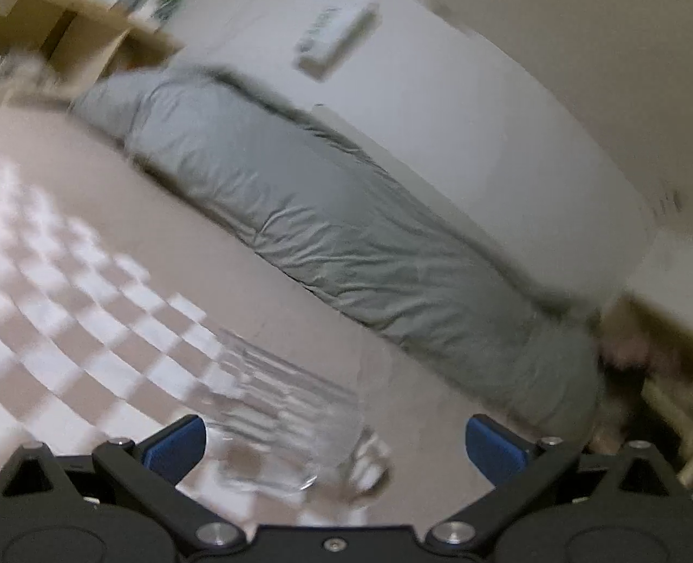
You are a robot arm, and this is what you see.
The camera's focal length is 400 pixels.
closer one? point (679, 347) / point (226, 146) In the depth comparison of point (679, 347) and point (226, 146), the closer one is point (226, 146).
Looking at this photo, is point (609, 238) or point (456, 409) farther from where the picture was taken? Between point (609, 238) and point (456, 409), the more distant from the lens is point (609, 238).
How far does the camera sit from point (355, 311) (cm)? The z-distance from the camera to point (355, 311) is 100.0 centimeters.
In three-dimensional space, how far apart are point (456, 409) and point (679, 347) (cm)? Taking depth into account, point (456, 409) and point (679, 347) are 110.2 centimeters apart.
Guess how far point (465, 413) is from the lens. Measure in cm. From where the picture was taken, point (465, 413) is about 90.0 centimeters away.
need distance point (290, 255) to point (355, 311)
Measure in cm. The actual distance between point (290, 255) and point (355, 311) is close to 21.2 centimeters.
What's the camera's distance to point (290, 255) (cm)? The distance between the lens and point (290, 255) is 97.4 centimeters.
